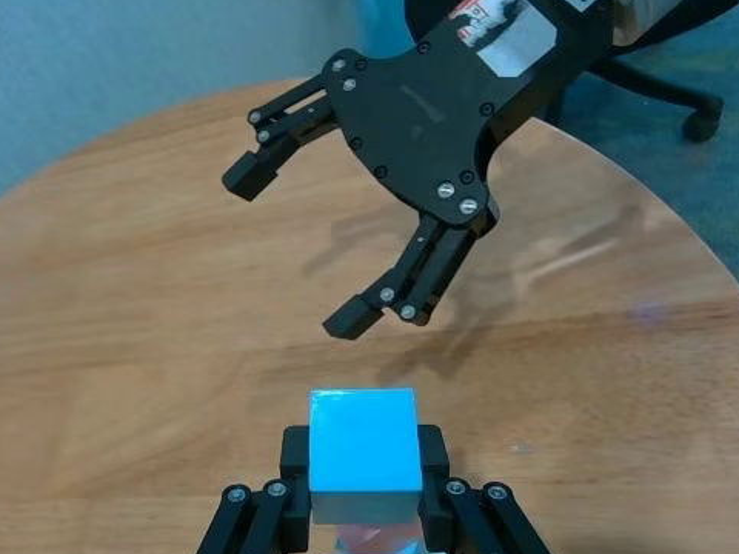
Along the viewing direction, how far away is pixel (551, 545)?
233 millimetres

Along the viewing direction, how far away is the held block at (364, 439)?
155 millimetres

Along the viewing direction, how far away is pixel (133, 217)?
408 millimetres

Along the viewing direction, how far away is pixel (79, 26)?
596 millimetres

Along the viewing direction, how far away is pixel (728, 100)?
1306 millimetres

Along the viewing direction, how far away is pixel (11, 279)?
407 millimetres

